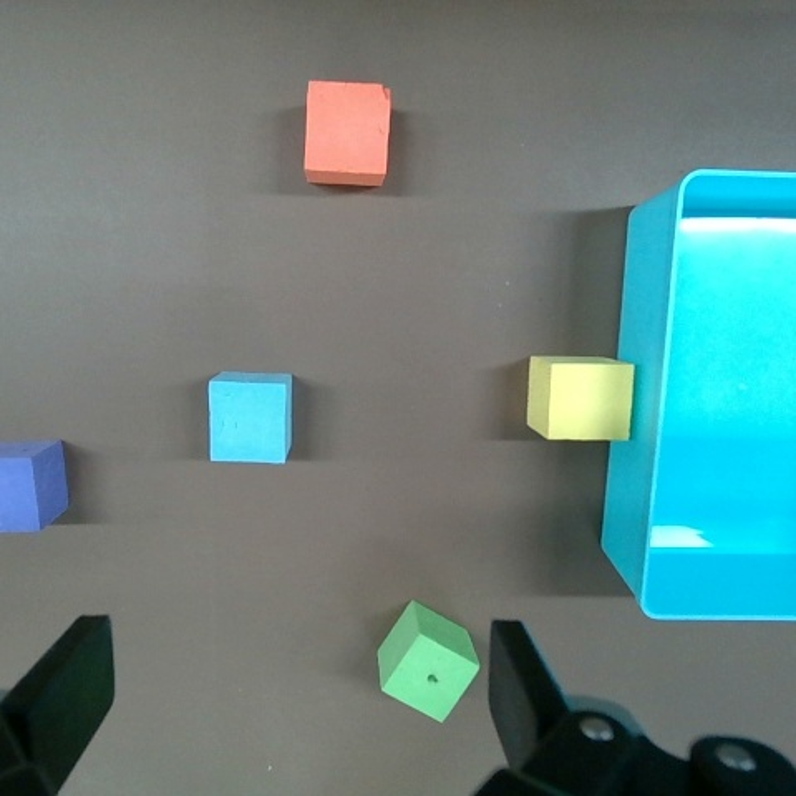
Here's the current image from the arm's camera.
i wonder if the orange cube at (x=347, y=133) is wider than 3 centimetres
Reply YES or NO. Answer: YES
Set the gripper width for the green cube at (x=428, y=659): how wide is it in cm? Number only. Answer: 7.7
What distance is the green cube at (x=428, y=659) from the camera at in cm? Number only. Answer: 52.8
